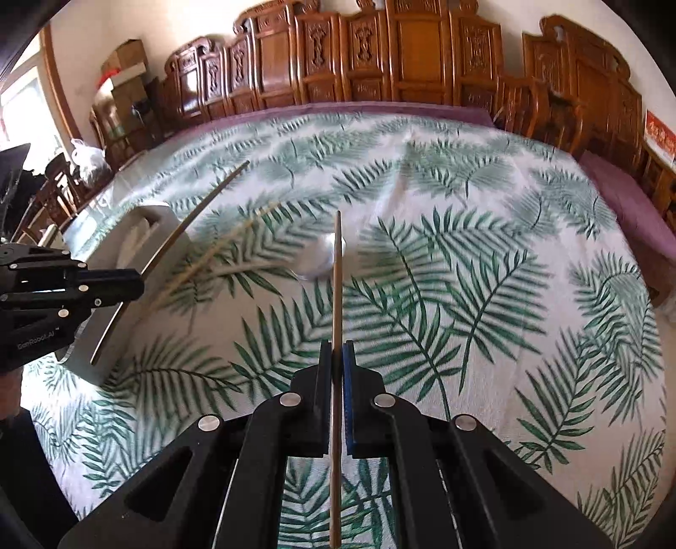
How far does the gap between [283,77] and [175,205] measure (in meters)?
1.10

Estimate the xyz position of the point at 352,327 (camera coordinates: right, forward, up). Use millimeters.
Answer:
(11, 177, -29)

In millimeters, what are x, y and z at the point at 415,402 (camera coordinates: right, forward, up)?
(47, 140, -70)

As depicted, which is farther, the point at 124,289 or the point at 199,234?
the point at 199,234

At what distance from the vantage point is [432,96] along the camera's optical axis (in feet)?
2.67

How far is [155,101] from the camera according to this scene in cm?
117.1

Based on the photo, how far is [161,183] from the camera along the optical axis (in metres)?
0.43

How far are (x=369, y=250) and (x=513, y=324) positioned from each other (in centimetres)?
13.2

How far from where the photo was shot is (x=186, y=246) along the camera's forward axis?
0.831 ft

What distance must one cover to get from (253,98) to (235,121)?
20.2 cm

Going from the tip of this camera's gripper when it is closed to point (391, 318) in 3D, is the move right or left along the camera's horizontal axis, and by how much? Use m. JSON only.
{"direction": "right", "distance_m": 0.037}

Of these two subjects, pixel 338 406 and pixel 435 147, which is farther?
pixel 435 147

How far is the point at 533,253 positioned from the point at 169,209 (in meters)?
0.36

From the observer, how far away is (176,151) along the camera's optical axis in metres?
0.57

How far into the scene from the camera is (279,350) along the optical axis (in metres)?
0.17

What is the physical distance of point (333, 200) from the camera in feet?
0.89

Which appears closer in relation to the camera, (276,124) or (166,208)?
(166,208)

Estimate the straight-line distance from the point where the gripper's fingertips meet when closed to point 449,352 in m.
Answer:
0.08

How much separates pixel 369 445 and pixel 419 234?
0.641ft

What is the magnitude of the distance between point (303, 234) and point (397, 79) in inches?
41.01

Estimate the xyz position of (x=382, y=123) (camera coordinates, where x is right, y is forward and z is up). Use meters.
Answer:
(0.088, 0.419, 0.307)

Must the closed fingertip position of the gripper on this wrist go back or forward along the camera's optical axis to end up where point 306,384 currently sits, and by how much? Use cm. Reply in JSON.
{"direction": "back", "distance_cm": 4.2}

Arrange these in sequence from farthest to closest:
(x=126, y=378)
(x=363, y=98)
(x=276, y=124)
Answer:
(x=363, y=98), (x=276, y=124), (x=126, y=378)

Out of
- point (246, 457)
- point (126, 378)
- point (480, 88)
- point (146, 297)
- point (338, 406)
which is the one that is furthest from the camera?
point (480, 88)

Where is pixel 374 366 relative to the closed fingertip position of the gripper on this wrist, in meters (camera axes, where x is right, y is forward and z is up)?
(0.023, 0.028, -0.015)

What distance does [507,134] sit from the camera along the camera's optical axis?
0.37 m

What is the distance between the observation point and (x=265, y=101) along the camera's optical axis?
3.541ft
